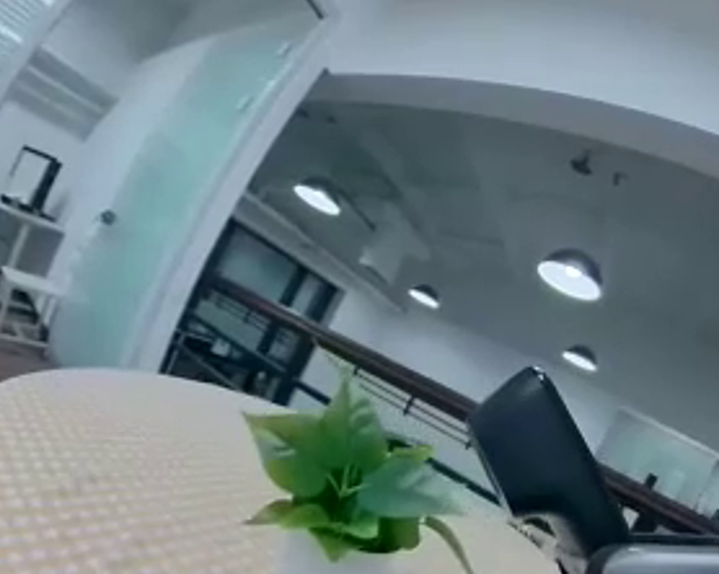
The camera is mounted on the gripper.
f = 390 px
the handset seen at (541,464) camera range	0.10 m.
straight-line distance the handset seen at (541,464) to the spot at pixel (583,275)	2.82 m.
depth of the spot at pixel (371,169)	5.55 m.
